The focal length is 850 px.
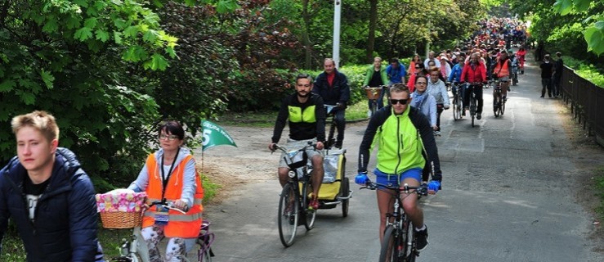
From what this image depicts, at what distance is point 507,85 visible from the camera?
2534cm

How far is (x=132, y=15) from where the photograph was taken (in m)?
8.06

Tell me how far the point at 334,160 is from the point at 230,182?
3.49 meters

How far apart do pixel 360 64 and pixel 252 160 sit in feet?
81.5

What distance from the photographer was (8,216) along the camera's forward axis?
416cm

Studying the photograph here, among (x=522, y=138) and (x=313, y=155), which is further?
(x=522, y=138)

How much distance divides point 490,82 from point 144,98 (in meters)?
16.2

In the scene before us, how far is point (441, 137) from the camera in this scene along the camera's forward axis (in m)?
20.0

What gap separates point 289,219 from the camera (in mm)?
9469

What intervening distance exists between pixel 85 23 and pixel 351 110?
18447 millimetres

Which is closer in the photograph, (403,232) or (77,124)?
(403,232)

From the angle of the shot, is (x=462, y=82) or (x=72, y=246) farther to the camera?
(x=462, y=82)

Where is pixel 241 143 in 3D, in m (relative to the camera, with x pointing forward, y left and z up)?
(18.50, 1.31, -0.27)

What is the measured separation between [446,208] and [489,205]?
0.72 metres

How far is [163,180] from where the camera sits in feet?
20.6

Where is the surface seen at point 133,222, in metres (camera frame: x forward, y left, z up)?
(5.34, 1.05, -0.57)

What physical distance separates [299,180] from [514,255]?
2541mm

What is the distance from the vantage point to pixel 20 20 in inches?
368

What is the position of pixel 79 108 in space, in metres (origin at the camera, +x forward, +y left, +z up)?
(9.43, 2.46, 0.25)

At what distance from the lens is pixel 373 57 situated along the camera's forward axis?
38.2m

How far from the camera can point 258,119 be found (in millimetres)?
23375

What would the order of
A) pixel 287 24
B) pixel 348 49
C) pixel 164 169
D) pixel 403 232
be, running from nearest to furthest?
1. pixel 164 169
2. pixel 403 232
3. pixel 287 24
4. pixel 348 49

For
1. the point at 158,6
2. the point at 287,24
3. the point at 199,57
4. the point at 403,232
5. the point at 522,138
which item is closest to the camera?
the point at 403,232
